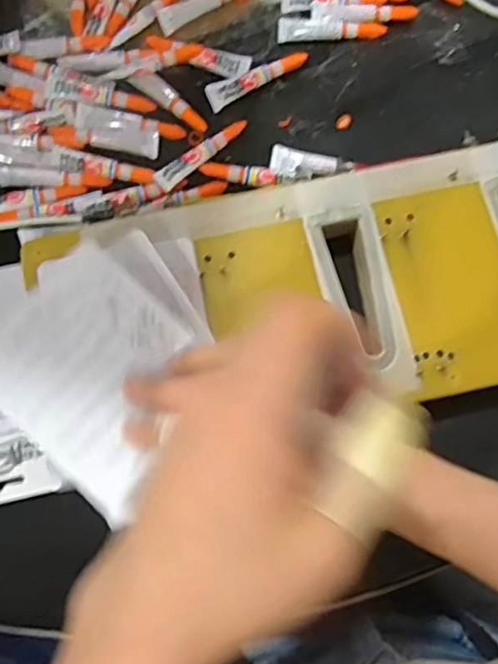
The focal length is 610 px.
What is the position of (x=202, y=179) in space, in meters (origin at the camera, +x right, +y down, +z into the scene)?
(-0.036, -0.119, 0.462)

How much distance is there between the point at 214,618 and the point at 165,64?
41.5 cm

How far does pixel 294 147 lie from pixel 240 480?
0.346m

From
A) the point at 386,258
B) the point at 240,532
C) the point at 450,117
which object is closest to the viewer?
the point at 240,532

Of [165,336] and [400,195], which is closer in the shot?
[165,336]

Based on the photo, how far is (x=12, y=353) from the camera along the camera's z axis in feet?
1.179

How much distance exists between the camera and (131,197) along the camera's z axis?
1.479 feet

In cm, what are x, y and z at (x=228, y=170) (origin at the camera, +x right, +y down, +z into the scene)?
(-1.6, -12.5, 46.2)

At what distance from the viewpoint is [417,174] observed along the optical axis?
0.434 meters

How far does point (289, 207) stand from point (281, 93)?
0.392 feet

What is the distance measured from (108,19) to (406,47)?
0.244 metres

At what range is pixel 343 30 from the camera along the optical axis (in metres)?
0.482

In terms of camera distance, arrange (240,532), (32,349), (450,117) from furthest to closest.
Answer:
(450,117), (32,349), (240,532)

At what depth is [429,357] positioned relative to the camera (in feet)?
1.343

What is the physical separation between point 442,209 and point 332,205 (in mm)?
78

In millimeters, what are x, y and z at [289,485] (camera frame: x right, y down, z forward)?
(12, 46, 188)

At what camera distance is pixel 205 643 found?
187mm

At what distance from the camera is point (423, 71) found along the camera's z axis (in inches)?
19.07

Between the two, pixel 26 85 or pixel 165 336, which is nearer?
pixel 165 336

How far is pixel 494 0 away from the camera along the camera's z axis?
19.56 inches

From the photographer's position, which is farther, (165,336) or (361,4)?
(361,4)

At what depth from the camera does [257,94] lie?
480 mm

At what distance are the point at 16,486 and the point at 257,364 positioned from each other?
303 millimetres
